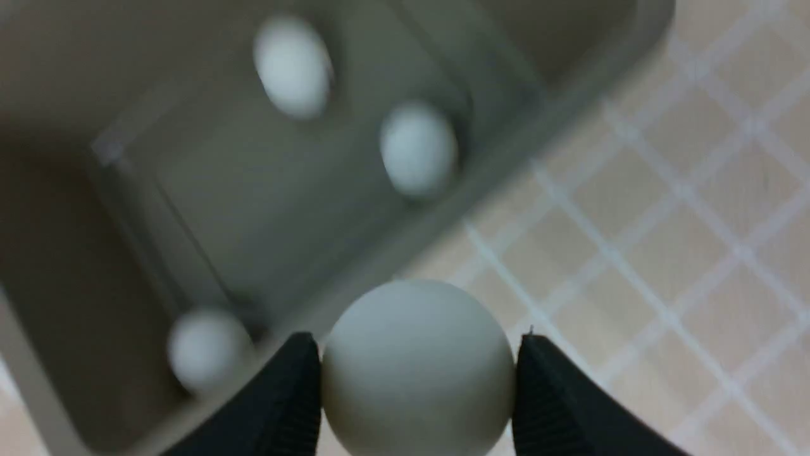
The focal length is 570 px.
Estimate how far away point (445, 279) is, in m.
0.300
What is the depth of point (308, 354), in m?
0.104
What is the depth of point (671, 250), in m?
0.285
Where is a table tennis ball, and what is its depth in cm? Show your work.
Location: (417, 377)
Opposite edges: (323, 367), (514, 367)
Size in pixels = 514 − 323 = 191 px
Physical size ≈ 3.6 cm
Distance = focal length × physical size ÷ size in pixels = 570 × 3.6 ÷ 191 = 10.7 cm
